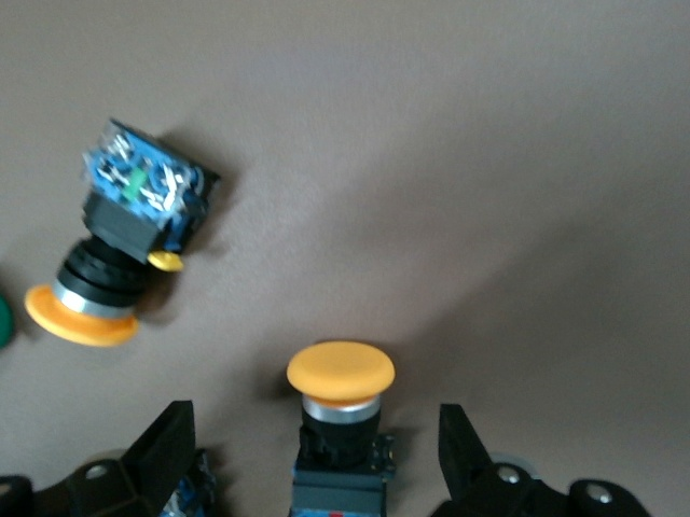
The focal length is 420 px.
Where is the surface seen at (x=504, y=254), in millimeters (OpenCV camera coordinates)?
(60, -2, 160)

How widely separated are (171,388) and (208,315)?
0.124 feet

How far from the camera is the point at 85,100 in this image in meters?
0.170

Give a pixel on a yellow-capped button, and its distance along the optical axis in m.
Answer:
[340,415], 0.143 m

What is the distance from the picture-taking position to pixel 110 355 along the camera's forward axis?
18.2cm

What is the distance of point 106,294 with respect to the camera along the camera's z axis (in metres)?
0.149

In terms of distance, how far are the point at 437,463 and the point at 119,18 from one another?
223 millimetres

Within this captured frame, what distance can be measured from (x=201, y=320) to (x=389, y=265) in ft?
0.271

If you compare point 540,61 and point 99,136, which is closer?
point 540,61

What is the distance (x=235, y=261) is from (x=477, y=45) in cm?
12.5

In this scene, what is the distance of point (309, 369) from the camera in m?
0.148

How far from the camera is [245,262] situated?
17.1 centimetres

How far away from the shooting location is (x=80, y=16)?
167 millimetres

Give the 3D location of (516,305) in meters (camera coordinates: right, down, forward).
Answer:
(0.066, 0.018, 0.162)

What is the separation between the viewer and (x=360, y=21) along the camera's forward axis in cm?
15.6

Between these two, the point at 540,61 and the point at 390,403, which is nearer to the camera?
the point at 540,61

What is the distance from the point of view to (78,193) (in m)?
0.175

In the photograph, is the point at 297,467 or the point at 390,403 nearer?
the point at 297,467
